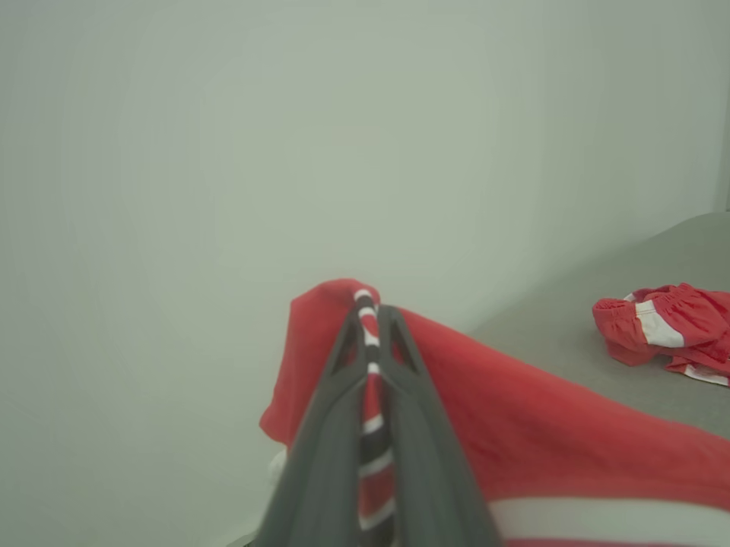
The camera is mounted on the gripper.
What's the distance from my viewpoint to the spot at [528, 313]? Use cm. A rough figure will do. Just the number.
Answer: 64
The spot at [649, 78] — depth? Use cm. A rough figure will do. Just the number.
Answer: 97
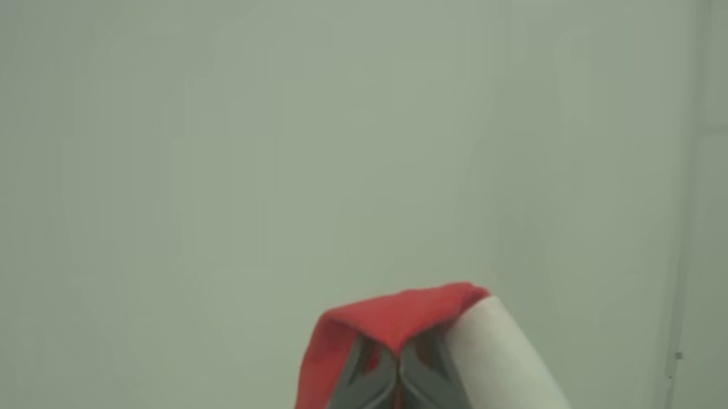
What's the distance from my viewpoint to the spot at [149, 4]? Use cm. A rough figure will do. Just the number.
Answer: 42
The spot at [229, 31] — depth? Use cm. A rough figure will do. Just the number.
Answer: 45
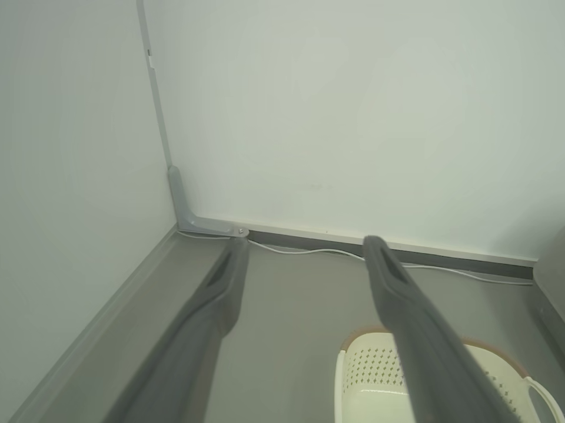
What's the distance from my viewpoint to the spot at [562, 238]? Use cm. A rough figure will do. Just the number.
Answer: 55
The spot at [203, 36] — depth? Use cm. A rough figure will do. Just the number.
Answer: 63
